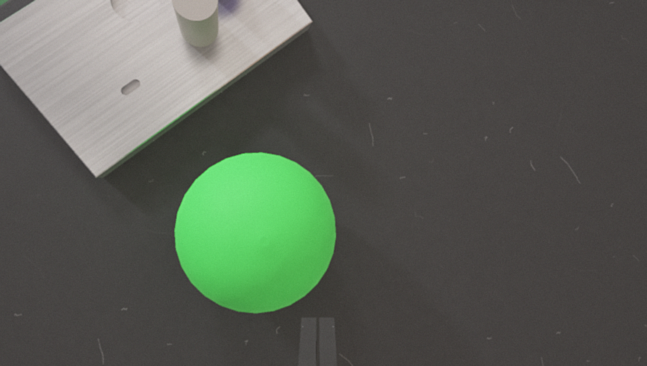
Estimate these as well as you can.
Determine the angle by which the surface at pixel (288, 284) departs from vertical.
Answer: Roughly 53 deg
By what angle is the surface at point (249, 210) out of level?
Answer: Roughly 23 deg
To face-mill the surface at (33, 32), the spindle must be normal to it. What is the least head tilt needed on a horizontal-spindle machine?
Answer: Roughly 90 deg
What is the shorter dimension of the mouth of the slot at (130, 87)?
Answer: Roughly 4 mm
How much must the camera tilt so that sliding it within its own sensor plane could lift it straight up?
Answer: Roughly 78 deg
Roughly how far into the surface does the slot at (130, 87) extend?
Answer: Roughly 4 mm
